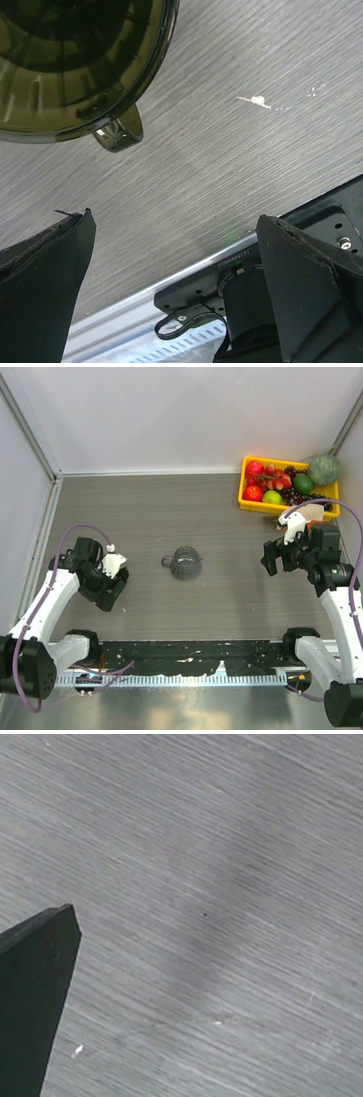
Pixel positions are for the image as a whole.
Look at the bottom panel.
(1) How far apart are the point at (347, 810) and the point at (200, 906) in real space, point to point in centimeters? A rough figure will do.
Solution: 9 centimetres
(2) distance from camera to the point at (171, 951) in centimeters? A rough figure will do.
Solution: 32 centimetres
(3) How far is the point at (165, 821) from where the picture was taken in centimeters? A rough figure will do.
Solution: 32 centimetres
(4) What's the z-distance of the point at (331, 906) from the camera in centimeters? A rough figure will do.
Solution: 31 centimetres
